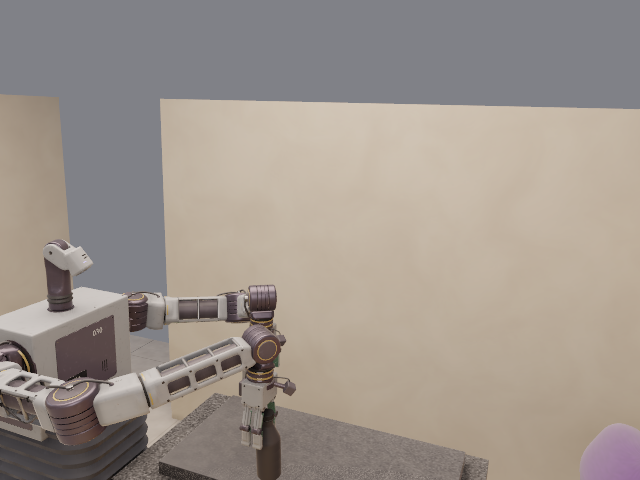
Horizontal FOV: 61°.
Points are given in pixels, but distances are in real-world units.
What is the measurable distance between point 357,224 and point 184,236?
3.343ft

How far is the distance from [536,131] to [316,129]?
0.984 meters

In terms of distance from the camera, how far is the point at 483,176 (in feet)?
7.732

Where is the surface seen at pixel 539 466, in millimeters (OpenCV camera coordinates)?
(1023, 1056, 2523)

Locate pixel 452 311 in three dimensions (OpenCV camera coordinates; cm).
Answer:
(61.9, 33.4, 253.0)

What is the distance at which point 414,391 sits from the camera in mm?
2684

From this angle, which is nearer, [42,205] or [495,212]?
[495,212]

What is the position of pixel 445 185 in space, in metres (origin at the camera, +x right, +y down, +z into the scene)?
(0.562, -0.244, 2.425)

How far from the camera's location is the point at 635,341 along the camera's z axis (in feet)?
7.422

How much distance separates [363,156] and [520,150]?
2.268 ft

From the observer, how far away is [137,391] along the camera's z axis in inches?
43.10

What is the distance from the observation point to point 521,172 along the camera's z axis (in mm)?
2296

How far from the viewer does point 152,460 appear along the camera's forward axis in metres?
1.561

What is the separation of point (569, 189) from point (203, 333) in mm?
2047

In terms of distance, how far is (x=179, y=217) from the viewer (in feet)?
9.855

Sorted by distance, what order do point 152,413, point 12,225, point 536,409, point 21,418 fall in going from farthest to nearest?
point 152,413
point 12,225
point 536,409
point 21,418

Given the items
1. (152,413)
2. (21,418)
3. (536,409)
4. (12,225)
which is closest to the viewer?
(21,418)

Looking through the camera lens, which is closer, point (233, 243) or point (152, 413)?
point (233, 243)

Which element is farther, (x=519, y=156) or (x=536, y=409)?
(x=536, y=409)

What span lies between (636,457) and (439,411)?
4.029 feet

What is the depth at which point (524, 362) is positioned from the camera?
245.2cm

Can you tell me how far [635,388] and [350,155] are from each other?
160.0 cm

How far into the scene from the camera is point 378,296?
8.707ft
